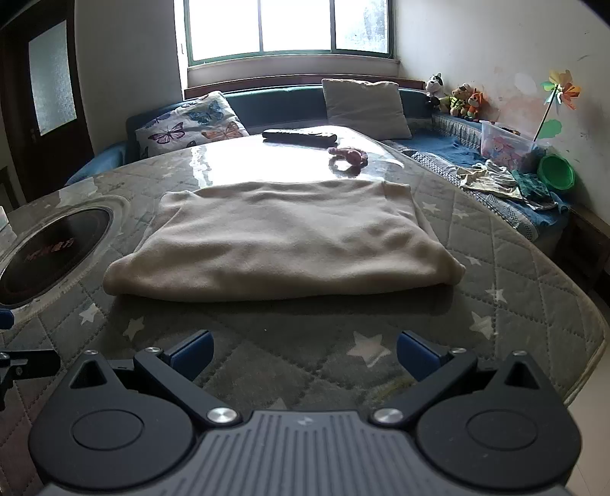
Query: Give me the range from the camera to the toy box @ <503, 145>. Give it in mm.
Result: Around 1208 mm.
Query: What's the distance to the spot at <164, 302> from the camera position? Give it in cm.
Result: It's 19.6 cm away.
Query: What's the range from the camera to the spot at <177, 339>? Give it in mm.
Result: 169 mm or so.
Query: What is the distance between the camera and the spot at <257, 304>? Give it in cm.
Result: The camera is 19.2 cm from the spot at <257, 304>.
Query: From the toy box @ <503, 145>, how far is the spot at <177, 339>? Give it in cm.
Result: About 175.9 cm.
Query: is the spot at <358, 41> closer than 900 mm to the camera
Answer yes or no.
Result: No
